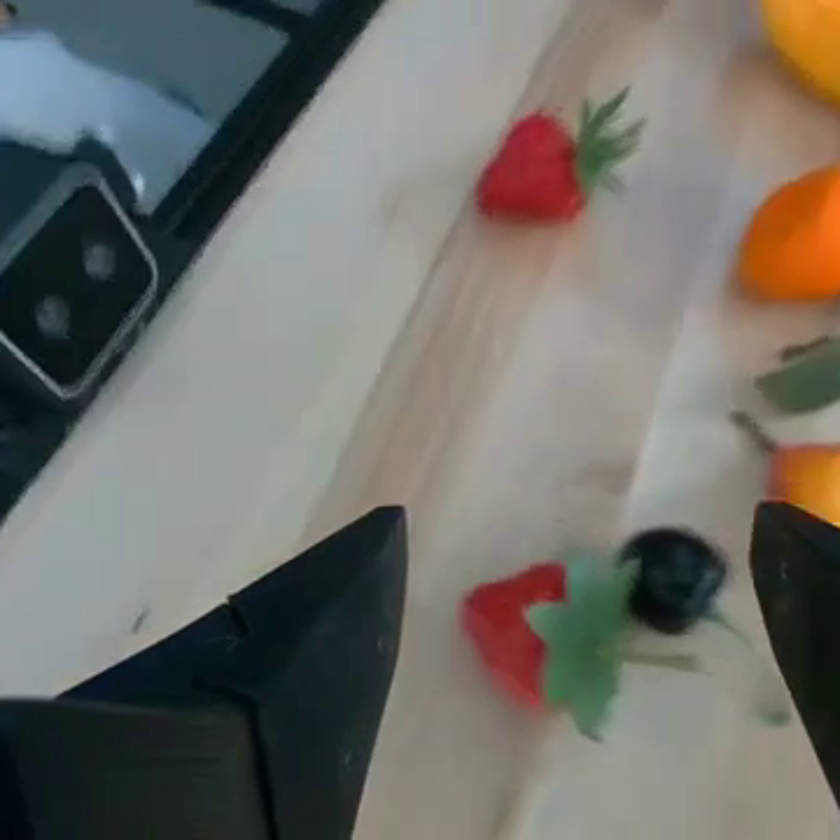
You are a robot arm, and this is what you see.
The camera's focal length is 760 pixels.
Prompt: on the wrist cam picture how far up or down is the red strawberry at (547, 171) from where the fingers aim
Tell me briefly.
Response: Go 45 mm up.

Prompt: to point at the dark berry at (682, 563) how must the gripper move in left right and up down
Tell me briefly.
Response: 26 mm right and 37 mm down should do it.

Prompt: Side offset from my fingertips to the red strawberry at (547, 171)? Tell me briefly.
Response: 4 mm left.

Prompt: What's the camera depth reading for the dark berry at (682, 563)? Tell me briefly.
Response: 174 mm or so.

Prompt: What's the depth of the red strawberry at (547, 171) in this frame? Tell me briefly.
Response: That's 220 mm.

